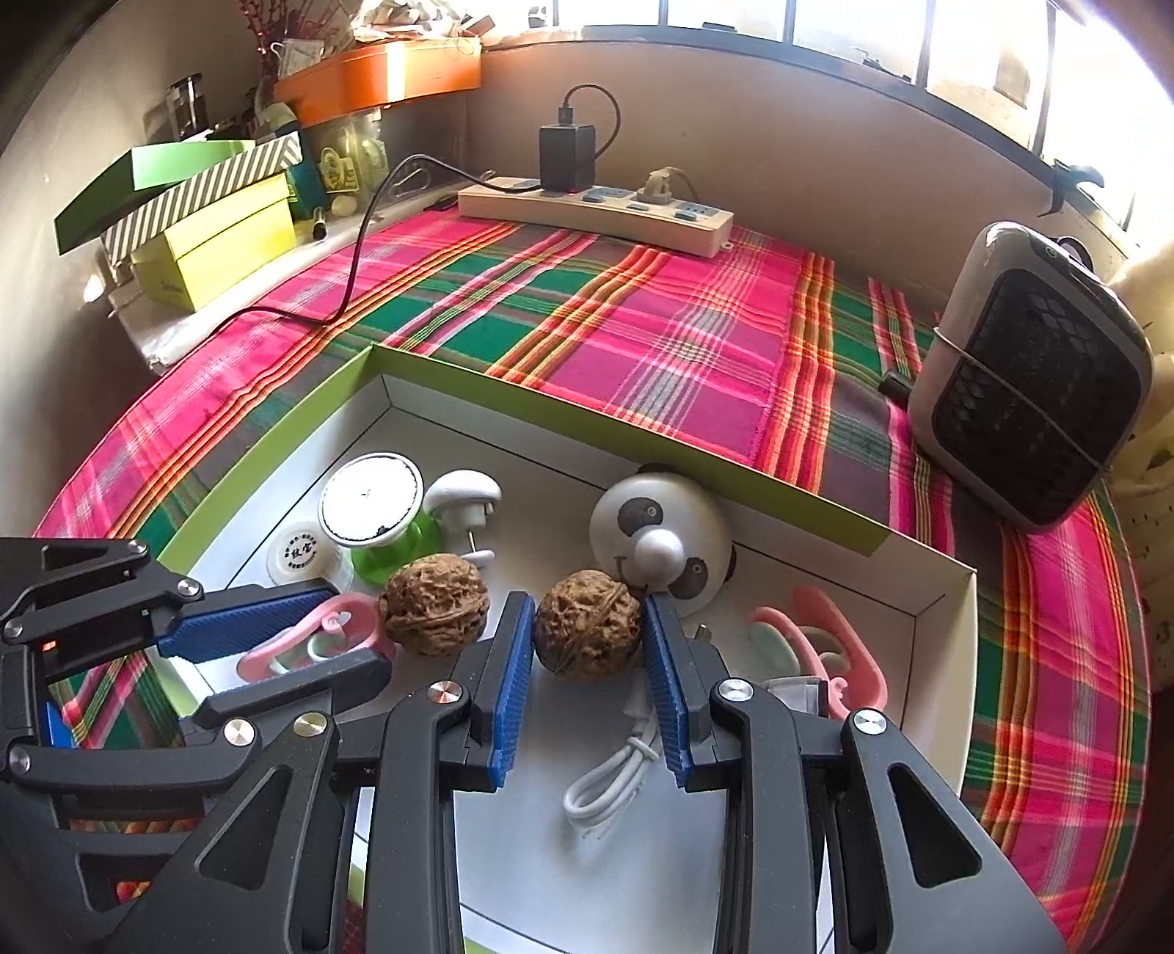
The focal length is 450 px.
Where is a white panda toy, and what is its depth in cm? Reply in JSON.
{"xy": [658, 531], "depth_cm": 12.3}
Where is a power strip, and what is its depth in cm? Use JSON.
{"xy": [682, 227], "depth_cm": 30.0}
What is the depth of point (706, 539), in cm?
12.6
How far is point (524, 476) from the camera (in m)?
0.166
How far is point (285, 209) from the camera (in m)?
0.331
